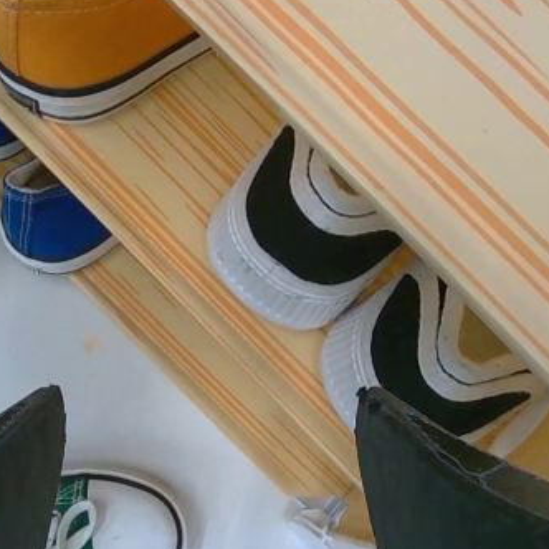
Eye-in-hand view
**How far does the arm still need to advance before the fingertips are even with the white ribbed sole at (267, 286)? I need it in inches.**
3.6 in more.

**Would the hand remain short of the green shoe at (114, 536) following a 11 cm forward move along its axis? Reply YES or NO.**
NO.

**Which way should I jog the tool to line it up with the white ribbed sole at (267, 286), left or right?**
The white ribbed sole at (267, 286)? right.

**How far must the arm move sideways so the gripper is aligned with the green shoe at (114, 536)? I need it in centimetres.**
Approximately 5.5 cm left.

